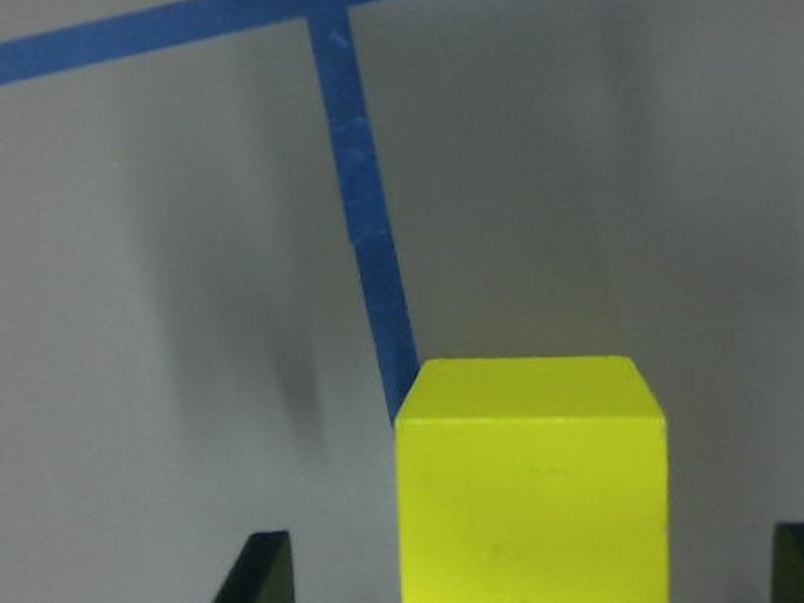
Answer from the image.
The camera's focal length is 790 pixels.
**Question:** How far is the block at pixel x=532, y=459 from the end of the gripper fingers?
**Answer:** My estimate: 33 mm.

